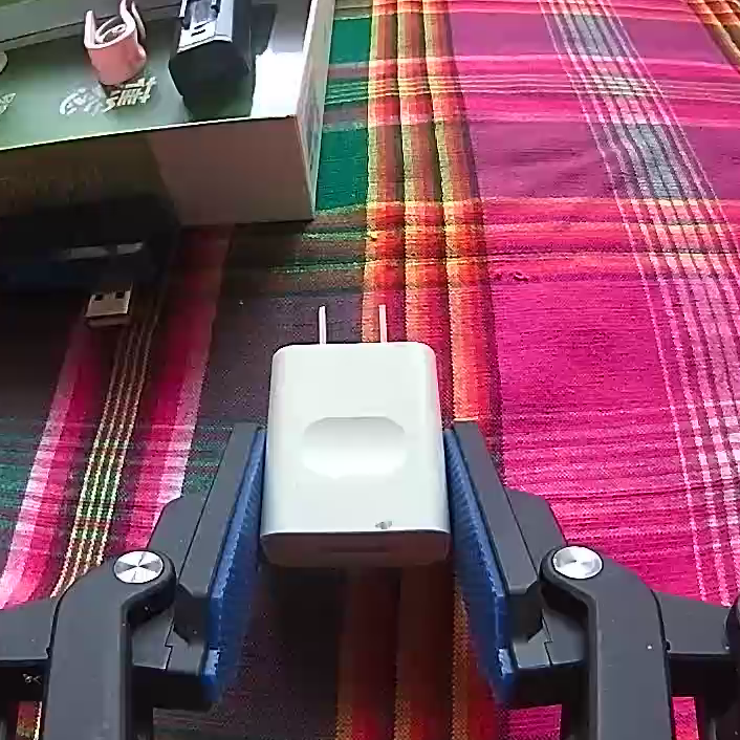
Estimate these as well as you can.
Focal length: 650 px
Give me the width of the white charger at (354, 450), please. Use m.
0.032 m.

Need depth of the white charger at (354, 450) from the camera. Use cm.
11.1 cm.

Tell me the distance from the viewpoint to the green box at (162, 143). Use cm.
15.5 cm.

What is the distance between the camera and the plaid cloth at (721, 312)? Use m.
0.142 m.

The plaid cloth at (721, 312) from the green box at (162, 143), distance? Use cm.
14.6 cm.

